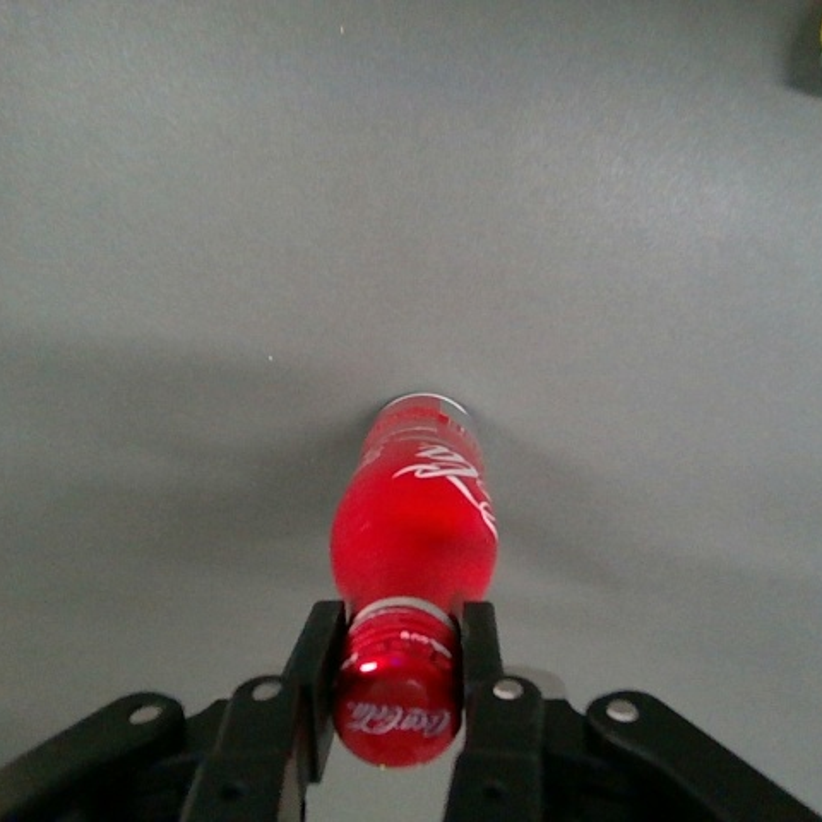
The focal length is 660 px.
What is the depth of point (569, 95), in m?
0.282
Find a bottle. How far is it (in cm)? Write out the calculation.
Location: (415, 526)
Edges: (334, 580), (490, 580)
Size in the image = 490 − 334 = 156 px
Real size ≈ 4.0 cm
Depth = focal length × real size / size in the image = 660 × 4.0 / 156 = 16.9 cm
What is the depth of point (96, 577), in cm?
32.5
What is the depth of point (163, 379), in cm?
30.4
